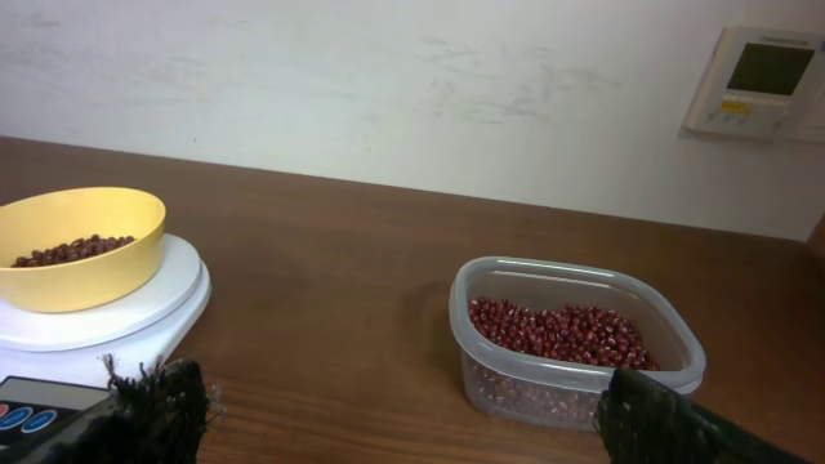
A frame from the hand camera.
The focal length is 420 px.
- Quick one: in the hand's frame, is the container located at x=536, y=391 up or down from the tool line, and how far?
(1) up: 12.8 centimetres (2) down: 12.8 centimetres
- 2
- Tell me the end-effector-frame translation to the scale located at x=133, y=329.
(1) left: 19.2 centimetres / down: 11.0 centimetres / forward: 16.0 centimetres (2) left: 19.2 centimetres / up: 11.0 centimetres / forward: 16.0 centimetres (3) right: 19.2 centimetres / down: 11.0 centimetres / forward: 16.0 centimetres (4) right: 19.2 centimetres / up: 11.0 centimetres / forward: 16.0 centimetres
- 1
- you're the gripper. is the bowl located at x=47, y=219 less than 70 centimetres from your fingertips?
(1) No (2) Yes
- 2
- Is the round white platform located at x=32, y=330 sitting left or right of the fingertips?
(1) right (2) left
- 2
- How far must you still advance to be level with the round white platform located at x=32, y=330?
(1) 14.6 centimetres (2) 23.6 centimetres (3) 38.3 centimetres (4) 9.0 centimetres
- 1
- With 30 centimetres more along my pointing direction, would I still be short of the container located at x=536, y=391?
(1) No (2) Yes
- 1
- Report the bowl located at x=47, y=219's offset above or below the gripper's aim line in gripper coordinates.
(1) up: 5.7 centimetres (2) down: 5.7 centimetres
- 2
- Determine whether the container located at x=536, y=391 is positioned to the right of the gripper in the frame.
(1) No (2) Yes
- 2
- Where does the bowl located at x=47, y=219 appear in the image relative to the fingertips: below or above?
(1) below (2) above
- 2
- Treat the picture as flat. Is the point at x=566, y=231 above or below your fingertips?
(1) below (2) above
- 2
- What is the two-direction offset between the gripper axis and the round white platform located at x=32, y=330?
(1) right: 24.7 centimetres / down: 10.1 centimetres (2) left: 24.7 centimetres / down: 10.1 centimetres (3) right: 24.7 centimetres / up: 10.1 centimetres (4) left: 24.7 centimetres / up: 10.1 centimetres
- 2
